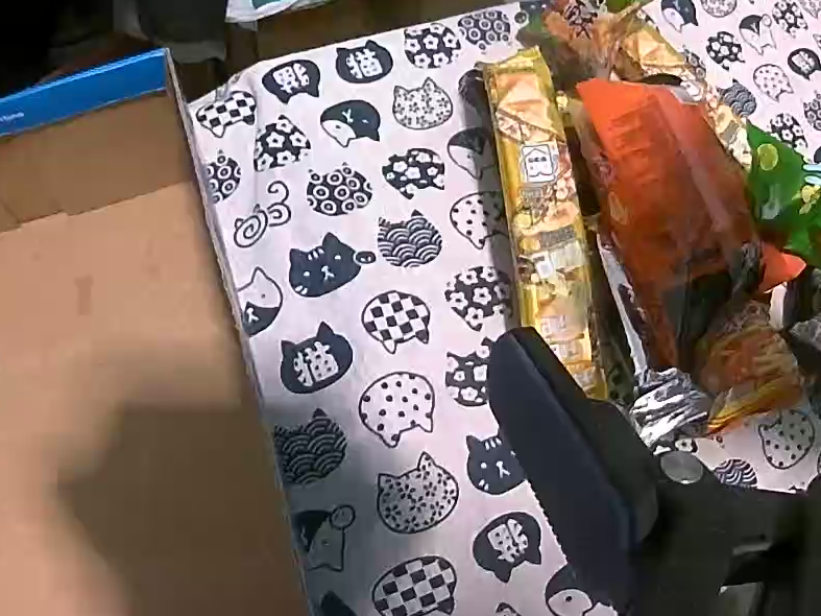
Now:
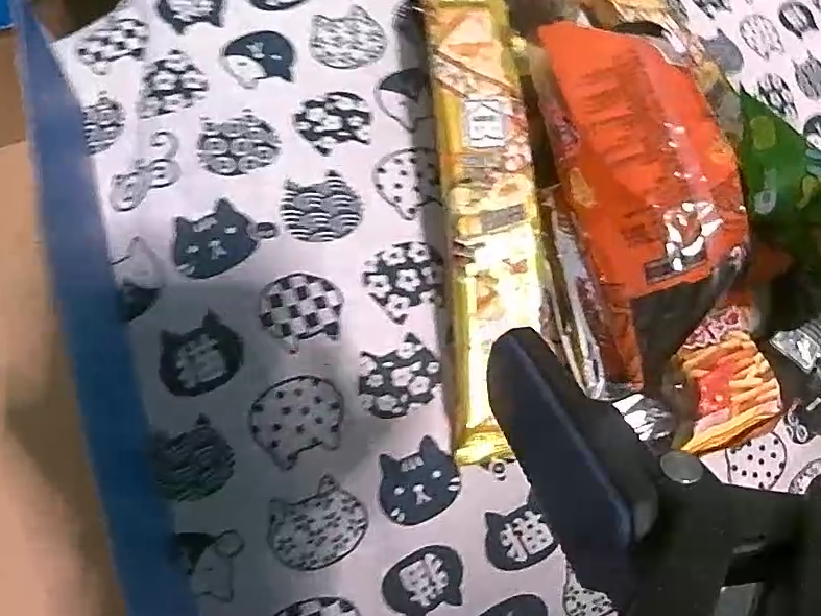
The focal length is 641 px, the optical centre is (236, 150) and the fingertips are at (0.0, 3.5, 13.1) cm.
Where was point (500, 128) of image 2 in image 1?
[550, 167]
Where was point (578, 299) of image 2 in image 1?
[621, 300]
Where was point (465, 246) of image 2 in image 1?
[528, 261]
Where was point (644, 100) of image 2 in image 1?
[663, 134]
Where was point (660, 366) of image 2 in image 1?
[692, 349]
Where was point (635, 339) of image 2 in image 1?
[669, 326]
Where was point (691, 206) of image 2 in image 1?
[705, 214]
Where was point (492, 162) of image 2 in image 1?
[546, 193]
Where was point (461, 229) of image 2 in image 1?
[524, 247]
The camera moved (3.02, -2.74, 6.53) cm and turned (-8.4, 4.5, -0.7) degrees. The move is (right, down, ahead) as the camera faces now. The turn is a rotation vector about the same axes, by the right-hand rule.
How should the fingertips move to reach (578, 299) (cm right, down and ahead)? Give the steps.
Same point in image 1: (621, 300)
Lens distortion: too large to triangulate
Depth by eye ≈ 24.5 cm
Right of the camera ≈ 14.9 cm
Down from the camera ≈ 6.4 cm
Offset = (right, down, depth) − fingertips = (14.9, 6.4, 24.5) − (0.0, 3.5, 13.1) = (14.9, 2.9, 11.4) cm
Would the fingertips close on that exact spot? no
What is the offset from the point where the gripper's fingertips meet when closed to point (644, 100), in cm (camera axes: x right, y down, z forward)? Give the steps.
Same point in image 1: (663, 134)
Lens distortion: too large to triangulate
Depth by eye ≈ 23.0 cm
Right of the camera ≈ 17.2 cm
Down from the camera ≈ -2.1 cm
Offset = (right, down, depth) − fingertips = (17.2, -2.1, 23.0) − (0.0, 3.5, 13.1) = (17.2, -5.6, 9.9) cm
Would the fingertips close on that exact spot? no
